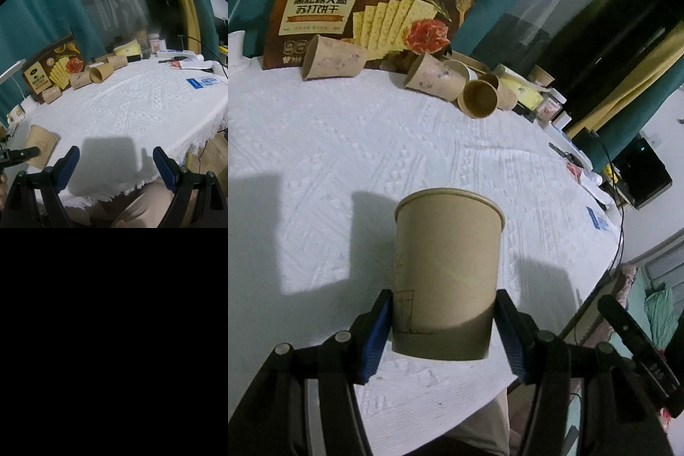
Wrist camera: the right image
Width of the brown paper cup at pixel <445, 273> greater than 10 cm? No.
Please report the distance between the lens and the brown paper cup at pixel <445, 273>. It's roughly 10.3 cm from the lens.
